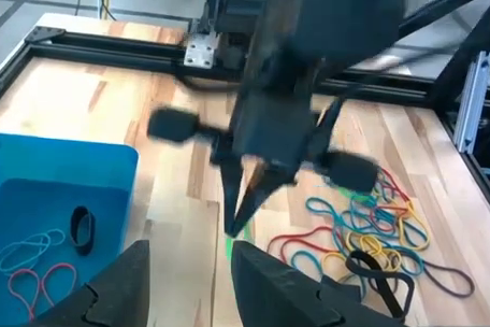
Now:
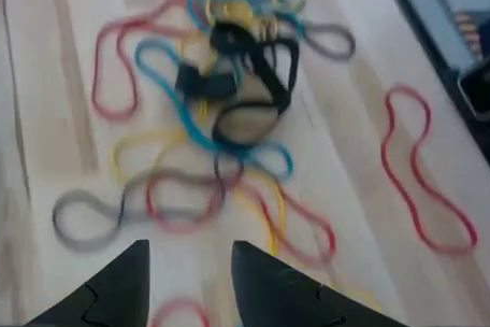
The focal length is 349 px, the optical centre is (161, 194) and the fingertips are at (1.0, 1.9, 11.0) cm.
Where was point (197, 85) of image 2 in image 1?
[332, 290]
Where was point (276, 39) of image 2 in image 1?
[399, 270]
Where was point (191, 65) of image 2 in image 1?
[330, 273]
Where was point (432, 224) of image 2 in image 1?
out of view
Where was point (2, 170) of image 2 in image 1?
[200, 309]
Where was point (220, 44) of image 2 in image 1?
[353, 266]
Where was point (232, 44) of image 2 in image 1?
[362, 268]
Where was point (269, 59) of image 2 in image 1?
[391, 285]
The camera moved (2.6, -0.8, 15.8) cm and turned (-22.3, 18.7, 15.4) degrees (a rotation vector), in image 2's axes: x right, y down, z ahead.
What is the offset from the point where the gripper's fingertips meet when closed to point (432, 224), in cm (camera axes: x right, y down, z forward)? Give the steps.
In image 1: out of view, so can't triangulate
Depth ≈ 25.6 cm
Right of the camera ≈ 20.2 cm
Down from the camera ≈ 2.2 cm
From the fingertips = (right, down, depth) - fingertips = (20.2, 2.2, 25.6) - (1.0, 1.9, 11.0) = (19.2, 0.3, 14.6) cm
Between the fingers? no
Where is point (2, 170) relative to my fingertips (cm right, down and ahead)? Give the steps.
In image 1: (200, 309)
Lens distortion: small
Without the rotation = (200, 309) rotated by (22.3, -18.7, -15.4) degrees = (96, 171)
Parallax in x = 96 - 2 = 94 px
Pixels from centre = 96 - 161 = -65 px
Depth = (focal length × move right - pixels from centre × move ahead) / parallax = (349 × 2.6 - (-65) × 15.8) / 94 = (907.4 - (-1027)) / 94 = 1934.4 / 94 = 20.6 cm
Right of the camera = (x - centre x) × depth / focal length = (2 - 161) × 20.6 / 349 = -9.4 cm
Down from the camera = (y - centre y) × depth / focal length = (170 - 194) × 20.6 / 349 = -1.4 cm
From the fingertips = (right, down, depth) - fingertips = (-9.4, -1.4, 20.6) - (1.0, 1.9, 11.0) = (-10.4, -3.3, 9.6) cm
Between the fingers? no
